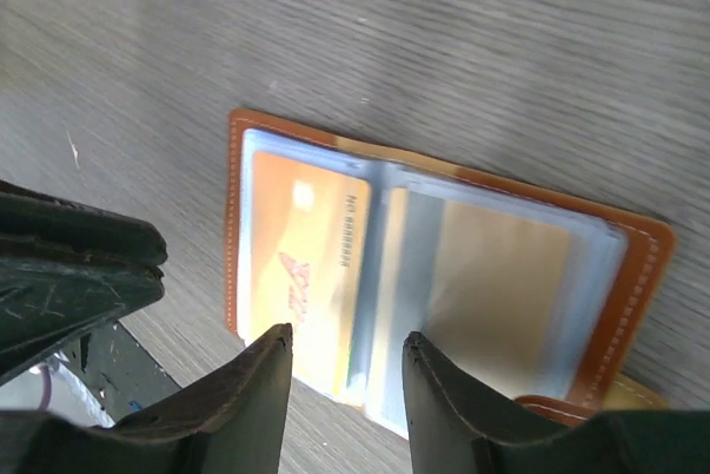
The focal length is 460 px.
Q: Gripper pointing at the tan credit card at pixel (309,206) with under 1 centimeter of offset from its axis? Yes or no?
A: No
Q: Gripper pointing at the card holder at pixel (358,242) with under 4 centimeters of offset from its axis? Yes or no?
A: Yes
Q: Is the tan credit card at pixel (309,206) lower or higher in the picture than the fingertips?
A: Higher.
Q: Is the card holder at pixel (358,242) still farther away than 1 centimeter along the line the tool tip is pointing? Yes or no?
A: Yes
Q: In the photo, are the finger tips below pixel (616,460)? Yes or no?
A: No.
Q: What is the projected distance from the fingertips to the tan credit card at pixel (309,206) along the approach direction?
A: 42 millimeters.
